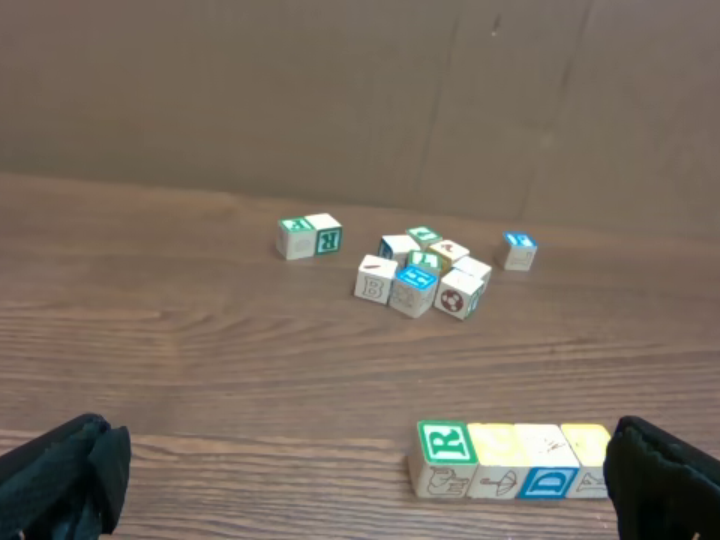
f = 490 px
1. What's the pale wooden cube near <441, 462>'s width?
approx. 39 mm
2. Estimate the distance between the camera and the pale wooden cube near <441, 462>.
approx. 261 mm
